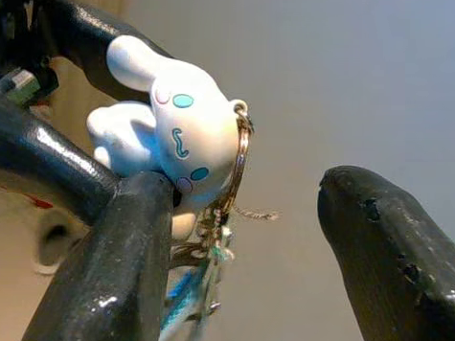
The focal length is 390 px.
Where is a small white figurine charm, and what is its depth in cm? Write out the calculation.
Location: (184, 137)
Endpoints: (123, 175), (201, 69)
Size in pixels = sqrt((201 - 123)^2 + (175 - 69)^2) = 132 px
Actual size ≈ 3.5 cm
Distance from the camera = focal length * actual size / size in pixels = 390 * 3.5 / 132 = 10.3 cm
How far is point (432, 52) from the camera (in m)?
0.40
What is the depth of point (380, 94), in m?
0.44
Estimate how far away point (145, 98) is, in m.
0.12
